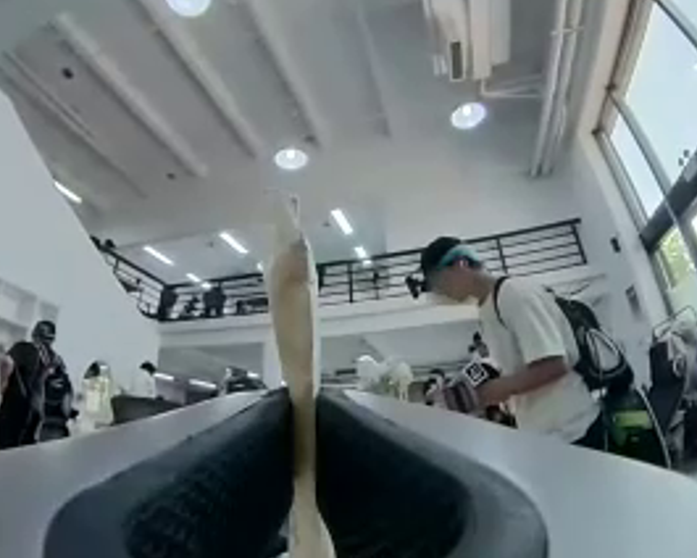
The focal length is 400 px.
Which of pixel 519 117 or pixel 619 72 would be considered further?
pixel 519 117

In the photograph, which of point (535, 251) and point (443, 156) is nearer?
point (535, 251)

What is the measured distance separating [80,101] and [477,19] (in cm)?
604.3

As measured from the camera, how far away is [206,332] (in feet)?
21.897

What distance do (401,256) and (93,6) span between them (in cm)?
571.3

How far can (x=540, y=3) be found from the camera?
13.100 ft

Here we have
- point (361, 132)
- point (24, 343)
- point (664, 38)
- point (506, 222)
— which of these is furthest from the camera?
point (361, 132)

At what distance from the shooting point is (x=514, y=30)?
4386 mm

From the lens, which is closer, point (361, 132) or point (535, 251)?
point (535, 251)

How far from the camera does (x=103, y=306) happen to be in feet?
13.007

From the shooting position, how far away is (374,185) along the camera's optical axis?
20.799 ft

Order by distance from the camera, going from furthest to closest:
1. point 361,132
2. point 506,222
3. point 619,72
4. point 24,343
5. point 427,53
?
point 361,132 > point 506,222 > point 427,53 > point 619,72 > point 24,343

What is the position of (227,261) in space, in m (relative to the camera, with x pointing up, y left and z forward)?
(0.303, 2.419, 7.763)

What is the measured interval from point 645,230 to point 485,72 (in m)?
2.684

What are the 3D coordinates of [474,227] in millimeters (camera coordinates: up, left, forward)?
(714, -1855, 5713)

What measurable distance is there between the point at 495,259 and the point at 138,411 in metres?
5.054

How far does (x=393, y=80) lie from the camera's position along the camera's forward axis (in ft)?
17.313

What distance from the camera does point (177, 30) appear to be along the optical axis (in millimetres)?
4430

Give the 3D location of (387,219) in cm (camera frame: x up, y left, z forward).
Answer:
(90.9, -62.1, 614.3)

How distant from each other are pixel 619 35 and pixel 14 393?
6.276 metres

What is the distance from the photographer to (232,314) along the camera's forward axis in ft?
23.071

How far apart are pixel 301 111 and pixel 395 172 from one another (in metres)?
1.838

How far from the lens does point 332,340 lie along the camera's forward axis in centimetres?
633.6
